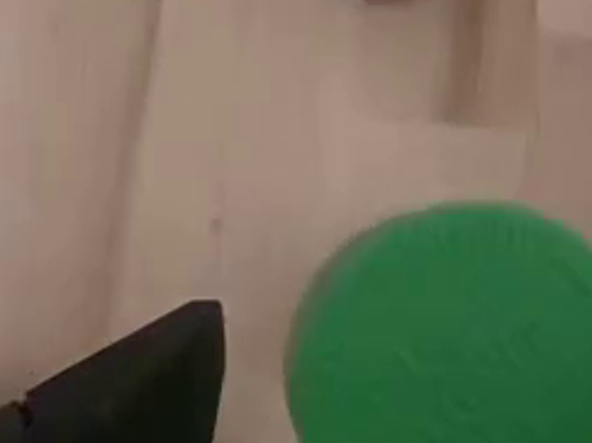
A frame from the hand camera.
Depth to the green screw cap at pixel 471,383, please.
Somewhere near 9.0 centimetres.
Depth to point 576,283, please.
Somewhere near 9.1 centimetres.
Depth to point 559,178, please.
Somewhere near 18.6 centimetres.
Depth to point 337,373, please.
Somewhere near 9.1 centimetres.
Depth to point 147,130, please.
Somewhere near 19.2 centimetres.
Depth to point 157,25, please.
Somewhere near 19.5 centimetres.
